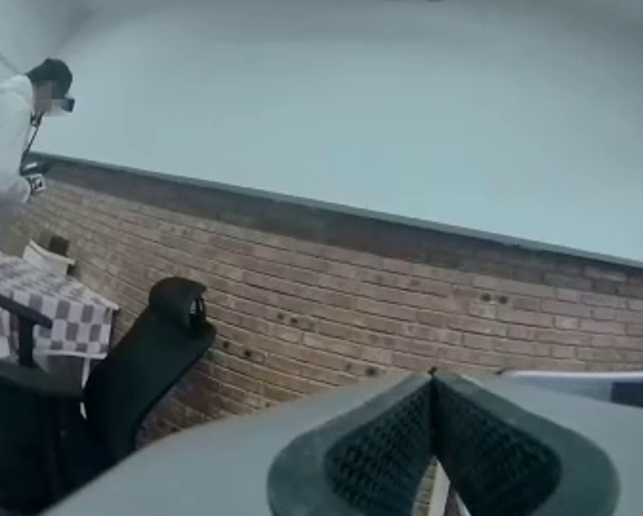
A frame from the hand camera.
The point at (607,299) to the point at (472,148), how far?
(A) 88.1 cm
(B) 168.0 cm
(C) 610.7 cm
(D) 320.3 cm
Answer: (A) 88.1 cm
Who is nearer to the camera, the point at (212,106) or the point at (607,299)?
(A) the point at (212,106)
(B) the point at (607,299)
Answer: (B) the point at (607,299)
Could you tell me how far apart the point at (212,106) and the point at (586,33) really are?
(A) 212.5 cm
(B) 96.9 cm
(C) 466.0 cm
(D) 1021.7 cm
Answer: (A) 212.5 cm
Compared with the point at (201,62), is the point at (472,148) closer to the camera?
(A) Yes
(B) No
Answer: (A) Yes
